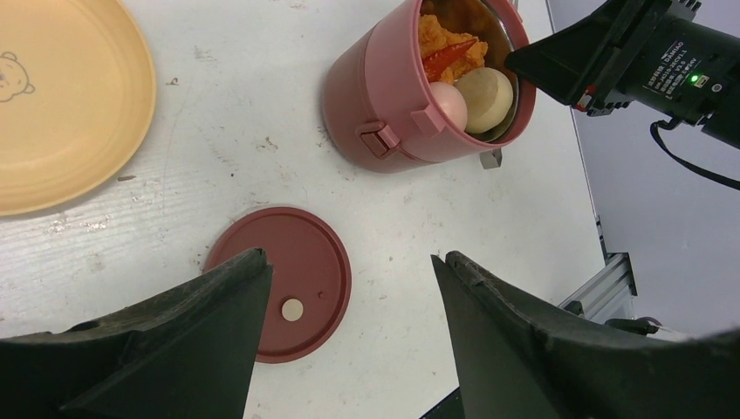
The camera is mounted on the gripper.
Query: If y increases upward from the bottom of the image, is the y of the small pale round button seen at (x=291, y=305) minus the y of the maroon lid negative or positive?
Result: negative
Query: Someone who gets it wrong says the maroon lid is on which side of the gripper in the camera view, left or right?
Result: right
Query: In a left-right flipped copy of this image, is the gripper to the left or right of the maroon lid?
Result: left
